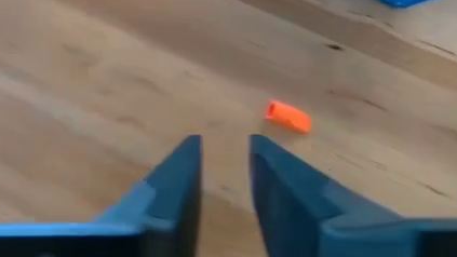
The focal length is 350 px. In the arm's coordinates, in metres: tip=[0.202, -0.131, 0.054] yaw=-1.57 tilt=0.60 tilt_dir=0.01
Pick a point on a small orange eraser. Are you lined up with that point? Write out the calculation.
Small orange eraser: pixel (287, 115)
Going straight down, the gripper lands at: (218, 158)
Offset right in the image ≈ 0.035 m
Offset up in the image ≈ 0.022 m
Image right, in the arm's axes = (cos(yaw), sin(yaw)) = (cos(-1.57), sin(-1.57)) = (0.001, -1.000)
Image up, in the arm's axes = (-sin(yaw), cos(yaw)) = (1.000, 0.001)
Move = offset right × image right + offset up × image up = 0.035 × (0.001, -1.000) + 0.022 × (1.000, 0.001) = (0.022, -0.035) m
New position = tip + move = (0.202, -0.131) + (0.022, -0.035) = (0.224, -0.166) m
Distance to move = √(0.022² + (-0.035)²) = 0.041 m
Lined up (within 0.02 m)? 0.041 ≥ 0.02, so no
